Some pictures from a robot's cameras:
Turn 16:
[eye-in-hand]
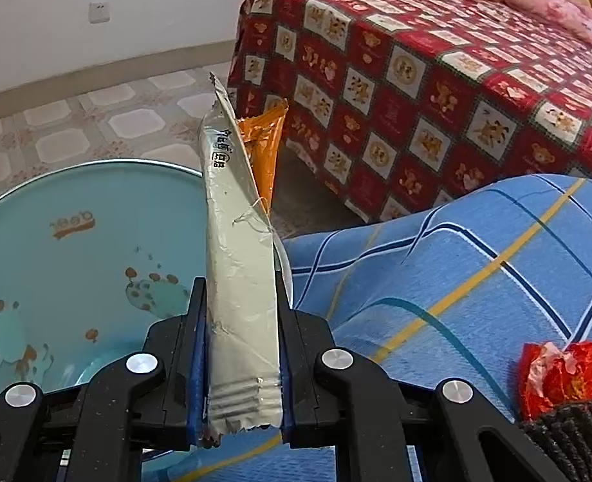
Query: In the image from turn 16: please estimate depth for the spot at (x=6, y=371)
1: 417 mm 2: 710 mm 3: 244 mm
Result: 3
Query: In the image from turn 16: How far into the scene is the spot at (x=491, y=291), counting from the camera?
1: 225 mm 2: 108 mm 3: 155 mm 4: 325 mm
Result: 1
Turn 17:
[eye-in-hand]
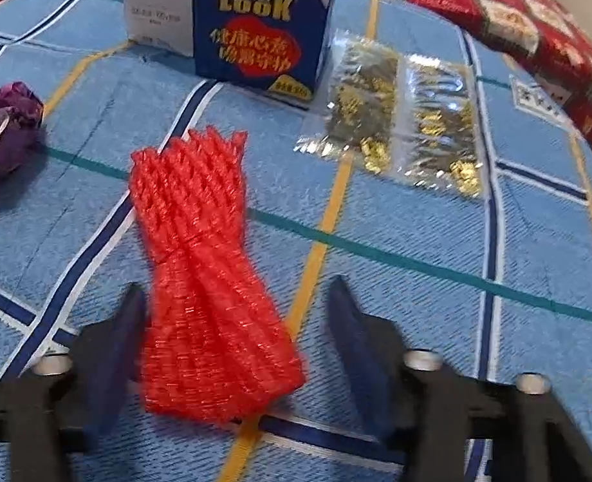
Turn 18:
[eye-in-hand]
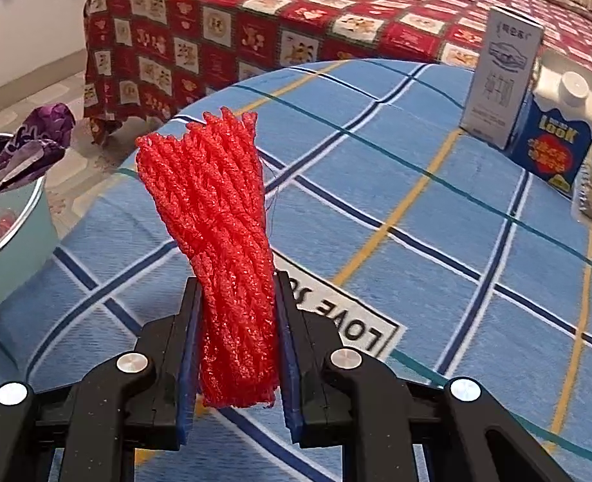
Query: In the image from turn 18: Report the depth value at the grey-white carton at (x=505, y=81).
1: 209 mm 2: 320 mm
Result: 2
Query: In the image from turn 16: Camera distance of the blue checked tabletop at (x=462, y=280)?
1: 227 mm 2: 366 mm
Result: 1
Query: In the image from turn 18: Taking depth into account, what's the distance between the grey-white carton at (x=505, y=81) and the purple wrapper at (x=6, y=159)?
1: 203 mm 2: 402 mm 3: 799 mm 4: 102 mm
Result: 2
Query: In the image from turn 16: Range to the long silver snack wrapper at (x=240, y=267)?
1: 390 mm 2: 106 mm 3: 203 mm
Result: 2
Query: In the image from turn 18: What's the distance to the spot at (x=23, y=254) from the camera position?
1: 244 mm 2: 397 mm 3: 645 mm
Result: 1
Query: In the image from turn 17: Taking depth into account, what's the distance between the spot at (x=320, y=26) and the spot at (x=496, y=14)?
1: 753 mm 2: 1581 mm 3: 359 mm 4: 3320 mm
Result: 3
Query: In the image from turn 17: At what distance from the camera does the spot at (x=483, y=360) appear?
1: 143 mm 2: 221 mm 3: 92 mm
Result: 1
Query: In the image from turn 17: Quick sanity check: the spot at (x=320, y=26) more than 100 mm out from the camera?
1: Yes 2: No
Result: 1
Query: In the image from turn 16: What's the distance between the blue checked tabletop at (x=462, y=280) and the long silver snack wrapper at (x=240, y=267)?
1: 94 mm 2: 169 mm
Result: 2
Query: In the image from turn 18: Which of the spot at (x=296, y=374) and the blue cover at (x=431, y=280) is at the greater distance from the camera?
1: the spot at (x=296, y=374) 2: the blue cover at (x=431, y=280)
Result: 2
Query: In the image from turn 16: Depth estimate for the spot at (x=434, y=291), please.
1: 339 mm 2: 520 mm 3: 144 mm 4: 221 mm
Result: 4
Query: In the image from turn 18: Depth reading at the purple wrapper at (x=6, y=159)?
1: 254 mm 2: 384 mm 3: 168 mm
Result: 3
